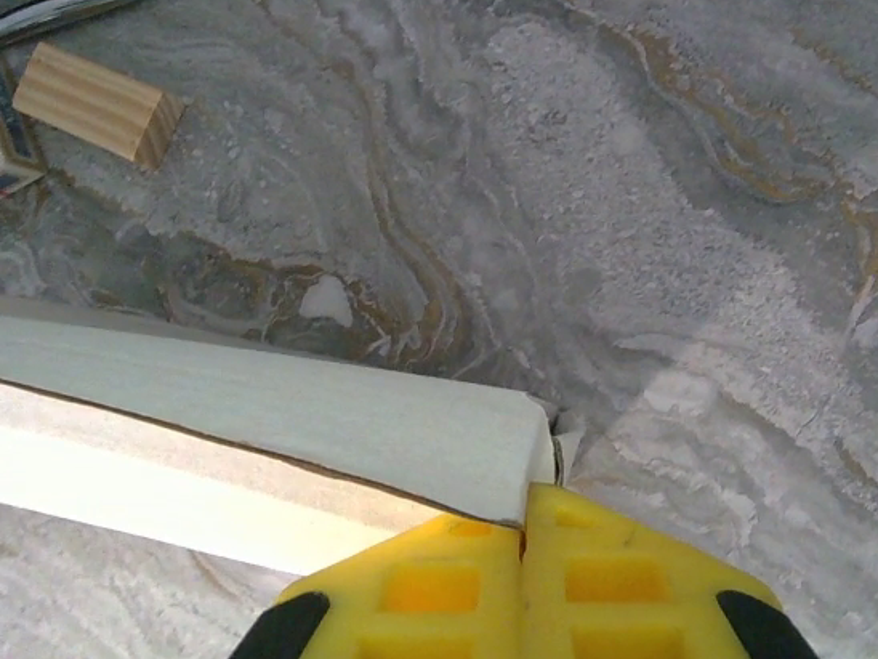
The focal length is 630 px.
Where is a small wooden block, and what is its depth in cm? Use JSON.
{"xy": [96, 101], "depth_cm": 24.1}
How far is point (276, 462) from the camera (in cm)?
8.3
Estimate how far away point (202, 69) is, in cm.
25.3
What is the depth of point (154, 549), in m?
0.239
